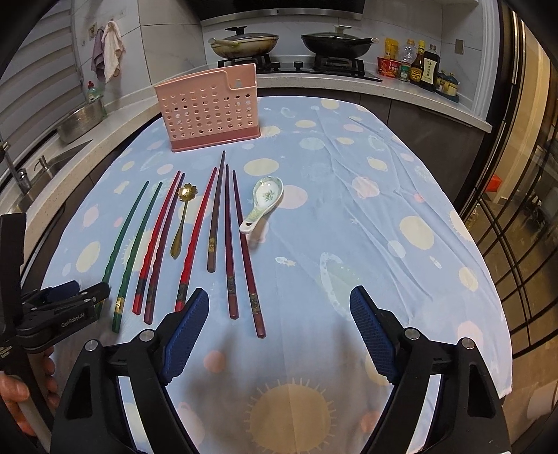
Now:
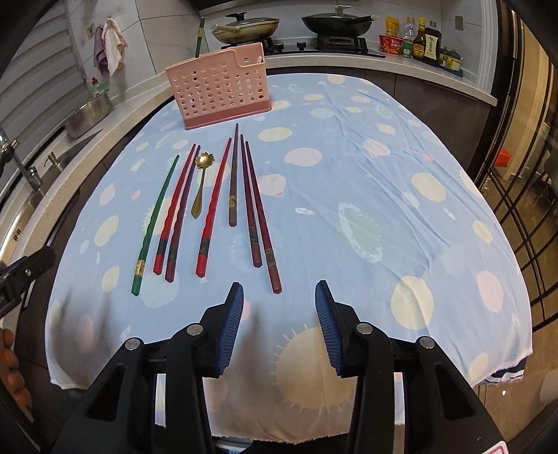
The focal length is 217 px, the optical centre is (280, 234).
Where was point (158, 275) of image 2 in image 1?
[137, 316]
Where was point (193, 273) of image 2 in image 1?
hidden
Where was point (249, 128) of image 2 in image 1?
[235, 157]
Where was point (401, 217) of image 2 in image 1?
[385, 270]
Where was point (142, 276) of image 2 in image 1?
[122, 314]
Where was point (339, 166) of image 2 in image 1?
[325, 210]
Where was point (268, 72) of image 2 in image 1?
[260, 94]
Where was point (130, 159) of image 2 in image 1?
[116, 179]
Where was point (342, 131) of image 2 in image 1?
[332, 167]
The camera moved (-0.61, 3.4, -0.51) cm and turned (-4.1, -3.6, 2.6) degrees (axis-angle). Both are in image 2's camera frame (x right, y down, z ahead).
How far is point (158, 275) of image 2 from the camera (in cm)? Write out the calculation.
Same point in image 1: (137, 316)
Lens distortion: too large to triangulate
Depth by eye ≈ 18.9 cm
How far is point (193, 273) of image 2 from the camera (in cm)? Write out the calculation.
Same point in image 1: hidden, so can't triangulate
Depth by eye ≈ 18.7 cm
